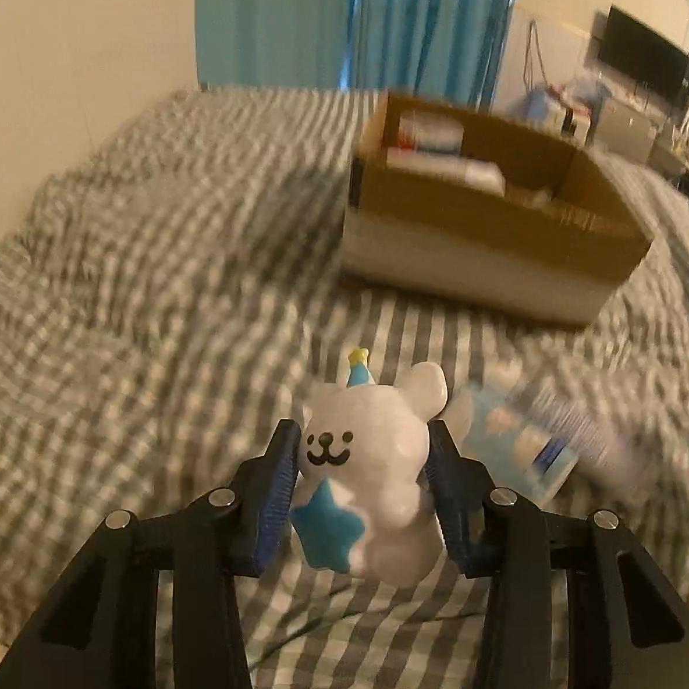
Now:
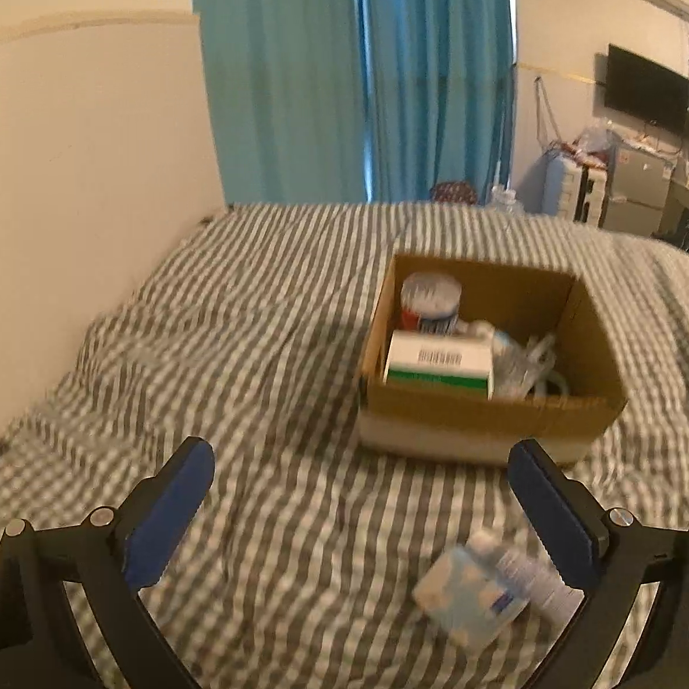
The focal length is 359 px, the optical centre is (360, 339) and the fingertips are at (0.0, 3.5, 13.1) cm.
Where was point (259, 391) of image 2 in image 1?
[221, 226]
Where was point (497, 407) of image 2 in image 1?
[516, 209]
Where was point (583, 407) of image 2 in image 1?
[609, 231]
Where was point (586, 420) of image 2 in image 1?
[608, 256]
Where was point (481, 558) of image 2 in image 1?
[510, 400]
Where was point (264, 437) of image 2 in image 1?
[223, 264]
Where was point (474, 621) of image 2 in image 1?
[513, 482]
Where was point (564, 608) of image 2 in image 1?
[621, 469]
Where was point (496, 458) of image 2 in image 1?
[504, 295]
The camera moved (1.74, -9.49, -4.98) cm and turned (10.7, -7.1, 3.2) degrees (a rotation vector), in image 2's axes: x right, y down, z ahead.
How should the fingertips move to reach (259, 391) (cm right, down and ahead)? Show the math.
Same point in image 1: (221, 226)
Lens distortion: too large to triangulate
Depth ≈ 37.5 cm
Right of the camera ≈ -10.9 cm
Down from the camera ≈ 5.6 cm
Offset = (right, down, depth) − fingertips = (-10.9, 5.6, 37.5) − (0.0, 3.5, 13.1) = (-10.9, 2.1, 24.4) cm
Between the fingers? no
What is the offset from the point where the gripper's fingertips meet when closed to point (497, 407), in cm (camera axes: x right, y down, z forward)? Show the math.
Same point in image 1: (516, 209)
Lens distortion: too large to triangulate
Depth ≈ 23.6 cm
Right of the camera ≈ 9.6 cm
Down from the camera ≈ 4.8 cm
Offset = (right, down, depth) − fingertips = (9.6, 4.8, 23.6) − (0.0, 3.5, 13.1) = (9.6, 1.3, 10.5) cm
Between the fingers? no
